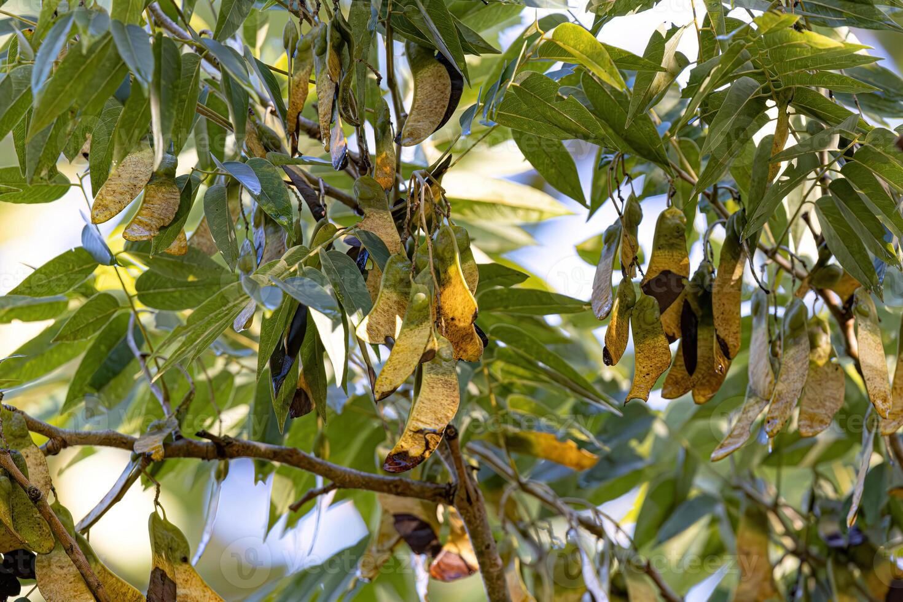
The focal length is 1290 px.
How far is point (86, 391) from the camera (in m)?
0.80
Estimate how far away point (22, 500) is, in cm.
57.3
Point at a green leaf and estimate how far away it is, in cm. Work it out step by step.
Pixel: (164, 93)
Endpoints: (159, 165), (166, 37)
Apparent size = √((166 − 159)² + (165 − 37)²) = 128 px
Physical size ≈ 5.0 cm
Distance = focal length × physical size / apparent size = 1290 × 5.0 / 128 = 50.4 cm
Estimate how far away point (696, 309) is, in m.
0.65
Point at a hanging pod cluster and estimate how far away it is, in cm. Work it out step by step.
Pixel: (419, 322)
Endpoints: (373, 179), (427, 455)
Apparent size = √((427 − 373)² + (455 − 179)²) = 281 px
Physical size ≈ 11.9 cm
Distance = focal length × physical size / apparent size = 1290 × 11.9 / 281 = 54.6 cm
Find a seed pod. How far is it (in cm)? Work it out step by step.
Pixel: (730, 289)
Endpoints: (726, 357), (735, 213)
Apparent size = √((735 − 726)² + (357 − 213)²) = 144 px
Physical size ≈ 7.2 cm
Distance = focal length × physical size / apparent size = 1290 × 7.2 / 144 = 64.5 cm
